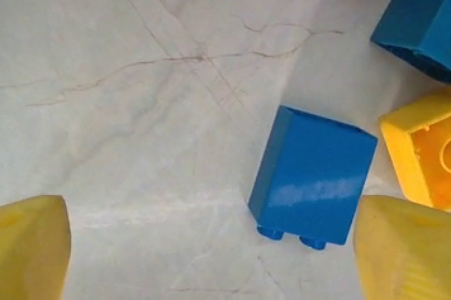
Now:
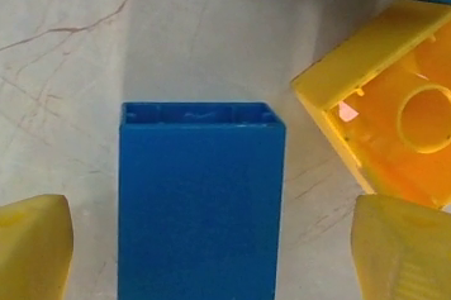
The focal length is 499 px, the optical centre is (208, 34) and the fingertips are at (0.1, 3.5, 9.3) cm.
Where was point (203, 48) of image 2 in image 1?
[332, 85]
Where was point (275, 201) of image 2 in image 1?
[361, 183]
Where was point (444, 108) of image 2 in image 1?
out of view
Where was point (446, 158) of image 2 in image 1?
out of view
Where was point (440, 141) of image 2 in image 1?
out of view
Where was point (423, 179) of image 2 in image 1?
[447, 187]
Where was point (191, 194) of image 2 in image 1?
[317, 165]
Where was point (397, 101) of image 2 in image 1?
[442, 140]
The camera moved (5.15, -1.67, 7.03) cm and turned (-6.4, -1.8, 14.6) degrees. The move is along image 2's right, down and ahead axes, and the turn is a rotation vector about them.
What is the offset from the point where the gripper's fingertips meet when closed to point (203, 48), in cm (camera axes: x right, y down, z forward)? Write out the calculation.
Same point in image 1: (332, 85)
Lens distortion: small
Corrected for the turn = (332, 85) rotated by (6.4, 1.8, -14.6) degrees = (350, -5)
Parallax in x = 350 − 203 = 147 px
Pixels from centre = 350 − 208 = 142 px
Depth = (focal length × move right − pixels from centre × move ahead) ÷ parallax = (499 × 5.15 − 142 × 7.03) ÷ 147 = (2569.85 − 998.26) ÷ 147 = 1571.59 ÷ 147 = 10.7 cm
Right of the camera = (x − centre x) × depth ÷ focal length = (203 − 208) × 10.7 ÷ 499 = -0.1 cm
Down from the camera = (y − centre y) × depth ÷ focal length = (48 − 34) × 10.7 ÷ 499 = 0.3 cm
Offset = (right, down, depth) − fingertips = (-0.1, 0.3, 10.7) − (0.1, 3.5, 9.3) = (-0.2, -3.2, 1.4) cm
Between the fingers? no
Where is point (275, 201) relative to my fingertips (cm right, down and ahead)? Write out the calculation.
Same point in image 1: (361, 183)
Lens distortion: small
Corrected for the turn = (361, 183) rotated by (6.4, 1.8, -14.6) degrees = (400, 82)
Parallax in x = 400 − 275 = 125 px
Pixels from centre = 400 − 208 = 192 px
Depth = (focal length × move right − pixels from centre × move ahead) ÷ parallax = (499 × 5.15 − 192 × 7.03) ÷ 125 = (2569.85 − 1349.76) ÷ 125 = 1220.09 ÷ 125 = 9.8 cm
Right of the camera = (x − centre x) × depth ÷ focal length = (275 − 208) × 9.8 ÷ 499 = 1.3 cm
Down from the camera = (y − centre y) × depth ÷ focal length = (201 − 34) × 9.8 ÷ 499 = 3.3 cm
Offset = (right, down, depth) − fingertips = (1.3, 3.3, 9.8) − (0.1, 3.5, 9.3) = (1.2, -0.2, 0.5) cm
Between the fingers? maybe
